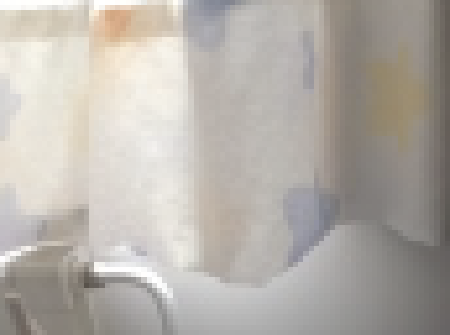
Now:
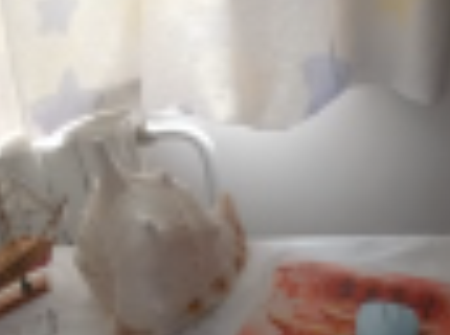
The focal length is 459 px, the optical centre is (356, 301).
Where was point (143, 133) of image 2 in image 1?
[91, 275]
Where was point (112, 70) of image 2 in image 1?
[57, 192]
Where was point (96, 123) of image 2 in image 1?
[38, 256]
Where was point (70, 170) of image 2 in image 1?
[8, 312]
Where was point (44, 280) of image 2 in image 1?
out of view
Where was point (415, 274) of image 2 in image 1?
out of view
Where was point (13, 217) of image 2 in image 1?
out of view
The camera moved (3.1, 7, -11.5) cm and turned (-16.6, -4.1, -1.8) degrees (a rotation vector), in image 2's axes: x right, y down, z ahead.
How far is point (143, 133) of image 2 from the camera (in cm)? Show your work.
In image 1: (91, 275)
Lens distortion: too large to triangulate
Estimated depth: about 62.6 cm
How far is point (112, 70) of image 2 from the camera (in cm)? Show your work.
In image 1: (57, 192)
Lens distortion: too large to triangulate
Estimated depth: about 58.5 cm
